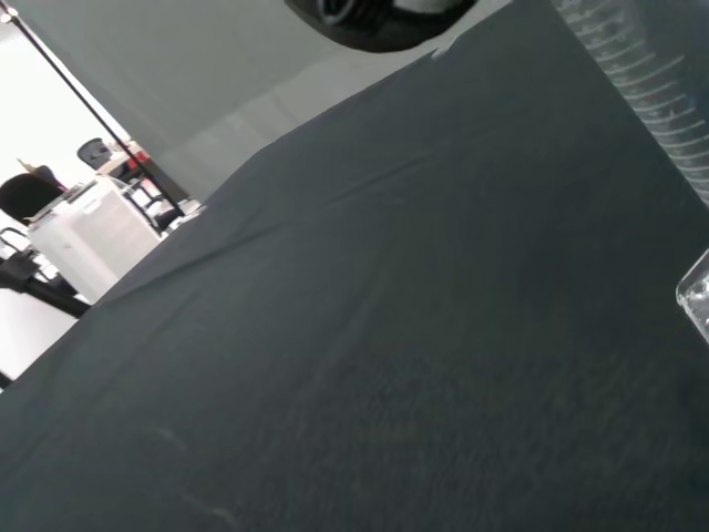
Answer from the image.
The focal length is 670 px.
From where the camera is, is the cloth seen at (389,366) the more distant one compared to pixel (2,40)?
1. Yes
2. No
2. No
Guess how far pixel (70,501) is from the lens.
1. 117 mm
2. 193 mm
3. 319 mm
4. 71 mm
3. 319 mm
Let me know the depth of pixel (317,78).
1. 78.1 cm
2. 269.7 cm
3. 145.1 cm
3. 145.1 cm
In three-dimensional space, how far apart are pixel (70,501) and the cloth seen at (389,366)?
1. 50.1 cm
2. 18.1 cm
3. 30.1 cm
2. 18.1 cm
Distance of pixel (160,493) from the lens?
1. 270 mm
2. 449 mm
1. 270 mm
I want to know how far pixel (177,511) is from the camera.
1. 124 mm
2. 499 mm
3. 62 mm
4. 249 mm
4. 249 mm
